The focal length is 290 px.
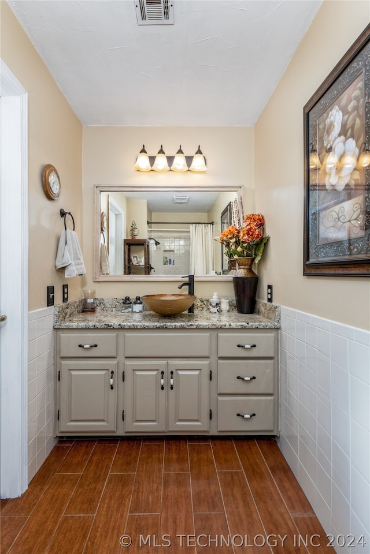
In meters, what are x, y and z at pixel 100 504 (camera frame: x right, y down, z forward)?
(-0.43, 1.16, 1.47)

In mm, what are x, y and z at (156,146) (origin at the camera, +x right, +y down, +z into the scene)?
(-249, -1156, 2580)

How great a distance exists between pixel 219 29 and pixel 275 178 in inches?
36.8

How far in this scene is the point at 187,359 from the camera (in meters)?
2.02

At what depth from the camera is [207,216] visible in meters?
2.61

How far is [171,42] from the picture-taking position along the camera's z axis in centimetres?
166

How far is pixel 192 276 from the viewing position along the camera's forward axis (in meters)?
2.47

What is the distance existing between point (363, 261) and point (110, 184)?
2.15 metres

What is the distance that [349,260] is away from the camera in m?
1.16

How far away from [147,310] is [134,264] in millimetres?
436

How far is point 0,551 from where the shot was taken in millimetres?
1232

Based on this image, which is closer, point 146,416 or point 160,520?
point 160,520

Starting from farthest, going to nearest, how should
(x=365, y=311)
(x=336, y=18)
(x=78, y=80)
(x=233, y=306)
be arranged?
(x=233, y=306) → (x=78, y=80) → (x=336, y=18) → (x=365, y=311)

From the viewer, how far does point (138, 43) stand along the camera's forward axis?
5.46 feet

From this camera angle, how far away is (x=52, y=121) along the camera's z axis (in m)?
1.96

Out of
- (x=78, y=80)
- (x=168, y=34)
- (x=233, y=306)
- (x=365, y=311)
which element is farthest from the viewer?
(x=233, y=306)

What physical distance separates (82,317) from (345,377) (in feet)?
5.82

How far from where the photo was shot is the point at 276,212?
6.79 ft

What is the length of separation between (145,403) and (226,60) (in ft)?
7.49

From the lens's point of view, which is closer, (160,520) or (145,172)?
(160,520)

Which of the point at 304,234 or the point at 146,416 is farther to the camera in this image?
the point at 146,416

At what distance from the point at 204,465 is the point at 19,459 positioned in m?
1.05

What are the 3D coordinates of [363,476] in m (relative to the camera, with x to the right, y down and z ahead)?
(0.65, 0.73, 1.06)
